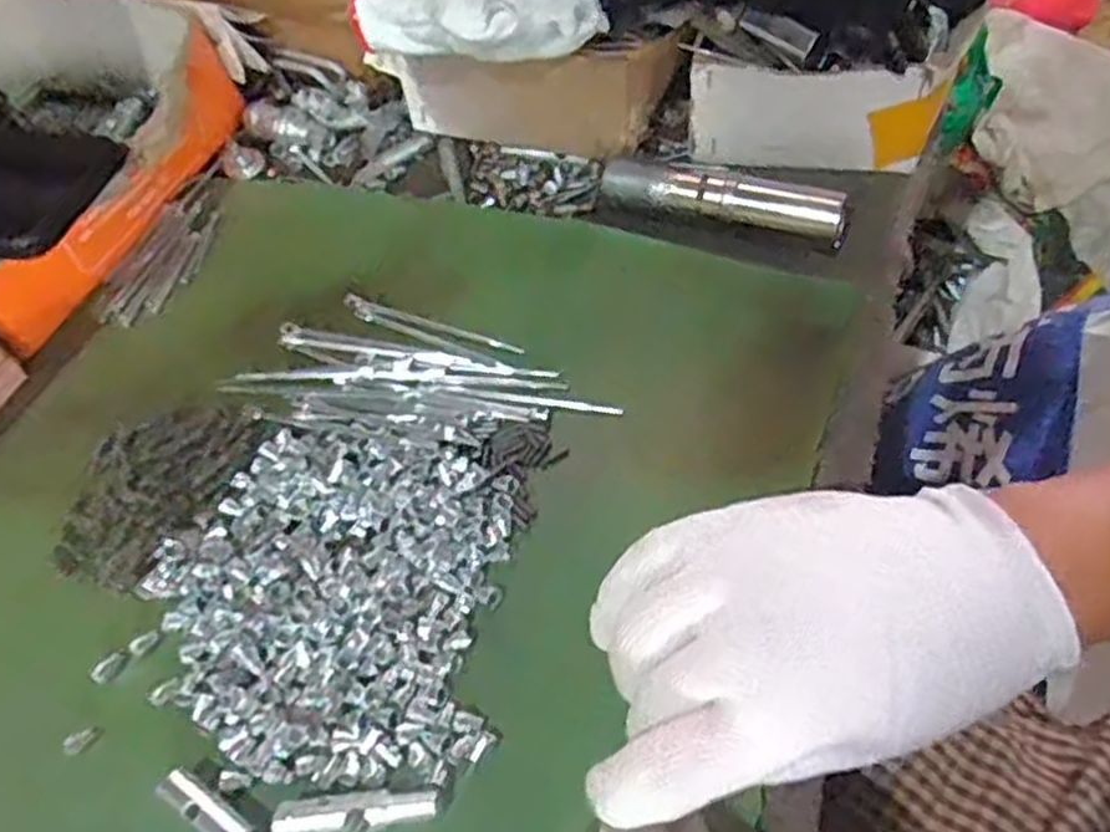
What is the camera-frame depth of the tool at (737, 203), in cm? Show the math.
Edges: (602, 173), (847, 222)
Physical size across the view ≈ 12.4 cm
Size in pixels = √((847 - 602)² + (222 - 173)²) = 250 px
Focal length ≈ 890 px
Depth = focal length · physical size / size in pixels = 890 · 12.4 / 250 = 44.1 cm
